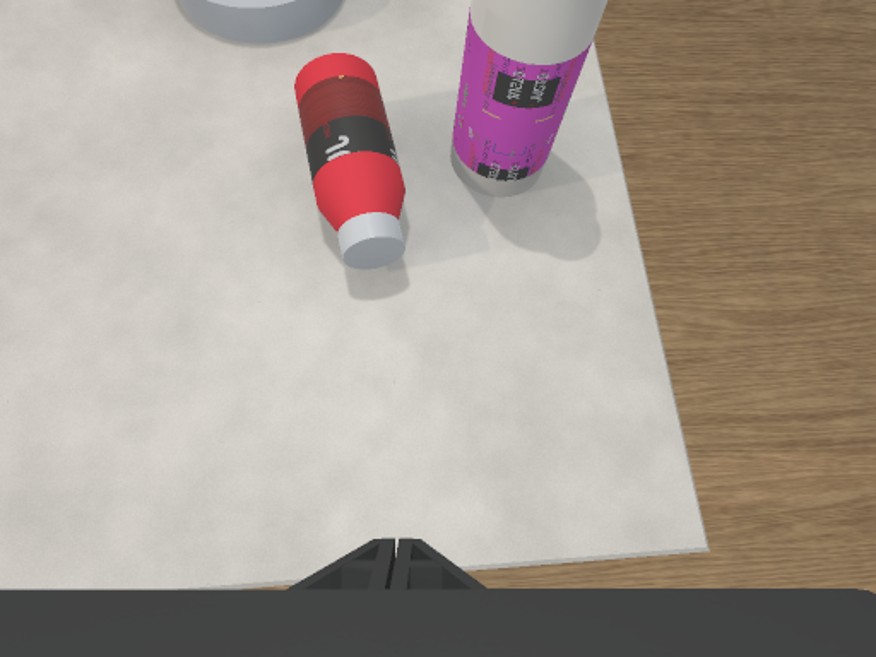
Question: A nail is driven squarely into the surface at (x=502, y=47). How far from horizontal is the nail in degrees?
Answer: 0

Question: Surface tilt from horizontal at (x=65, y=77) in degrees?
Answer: 0

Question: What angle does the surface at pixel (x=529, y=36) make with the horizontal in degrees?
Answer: 88

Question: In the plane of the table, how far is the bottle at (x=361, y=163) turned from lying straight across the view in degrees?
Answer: 76

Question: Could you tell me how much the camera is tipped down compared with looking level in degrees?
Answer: 68

